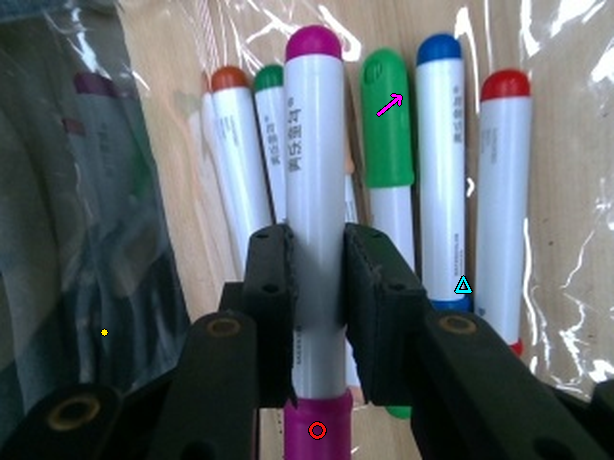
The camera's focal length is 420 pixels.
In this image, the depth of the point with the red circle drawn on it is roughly 0.095 m.
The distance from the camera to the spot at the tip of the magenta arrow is 0.142 m.
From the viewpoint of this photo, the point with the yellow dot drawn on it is 0.206 m away.
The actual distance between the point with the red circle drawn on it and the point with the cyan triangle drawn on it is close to 0.078 m.
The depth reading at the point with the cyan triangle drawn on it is 0.148 m.
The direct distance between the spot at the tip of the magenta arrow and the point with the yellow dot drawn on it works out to 0.178 m.
